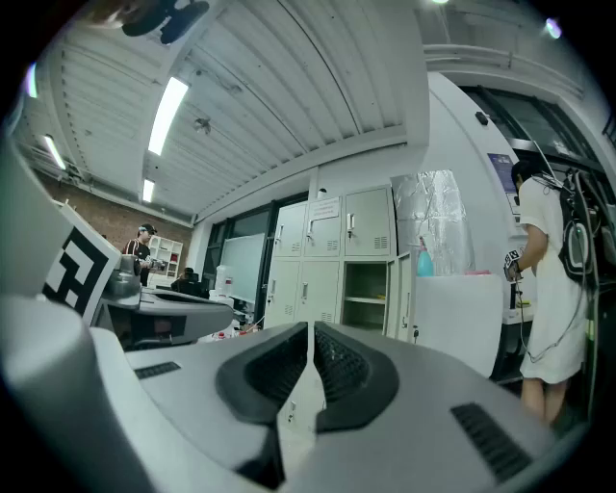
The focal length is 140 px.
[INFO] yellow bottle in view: no
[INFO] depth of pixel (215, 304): 14.3 centimetres
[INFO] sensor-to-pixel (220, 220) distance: 337.5 centimetres
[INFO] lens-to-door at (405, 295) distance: 48.9 centimetres
